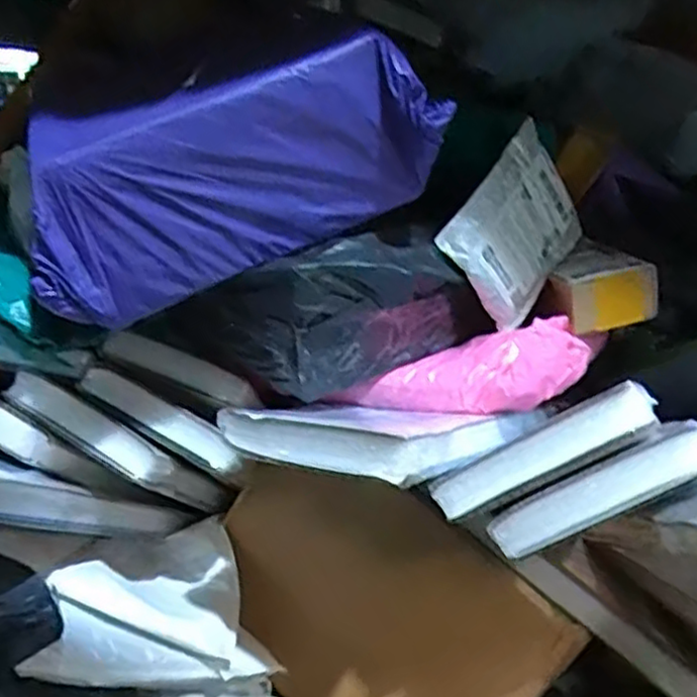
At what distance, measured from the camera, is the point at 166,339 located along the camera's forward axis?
61.6cm

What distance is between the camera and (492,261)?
57.7 cm

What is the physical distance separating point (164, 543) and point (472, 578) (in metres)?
0.321

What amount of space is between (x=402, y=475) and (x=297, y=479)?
0.268 meters

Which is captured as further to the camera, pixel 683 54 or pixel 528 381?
pixel 683 54

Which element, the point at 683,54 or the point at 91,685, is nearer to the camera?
the point at 91,685

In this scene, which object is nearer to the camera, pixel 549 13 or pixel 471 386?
pixel 471 386

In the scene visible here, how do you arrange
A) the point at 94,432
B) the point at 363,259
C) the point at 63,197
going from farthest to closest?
the point at 94,432, the point at 363,259, the point at 63,197

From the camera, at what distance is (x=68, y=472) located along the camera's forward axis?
0.607 m

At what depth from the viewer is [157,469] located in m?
0.573

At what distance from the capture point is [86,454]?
1.906 ft

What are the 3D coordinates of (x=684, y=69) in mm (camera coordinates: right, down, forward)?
(408, -339, 873)

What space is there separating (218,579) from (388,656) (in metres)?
0.173

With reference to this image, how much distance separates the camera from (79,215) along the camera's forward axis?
44.3 cm

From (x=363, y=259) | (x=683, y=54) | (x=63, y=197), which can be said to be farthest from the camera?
(x=683, y=54)

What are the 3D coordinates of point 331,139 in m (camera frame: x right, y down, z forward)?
(-0.011, -0.137, 0.474)

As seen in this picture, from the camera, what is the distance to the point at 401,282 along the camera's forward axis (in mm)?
529

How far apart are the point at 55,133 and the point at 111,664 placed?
395 mm

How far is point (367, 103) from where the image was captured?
18.38 inches

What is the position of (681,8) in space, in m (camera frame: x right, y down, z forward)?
(0.384, -0.392, 0.829)

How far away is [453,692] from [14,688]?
0.344 meters

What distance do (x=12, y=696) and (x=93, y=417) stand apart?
212 millimetres

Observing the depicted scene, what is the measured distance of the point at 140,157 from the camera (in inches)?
17.35
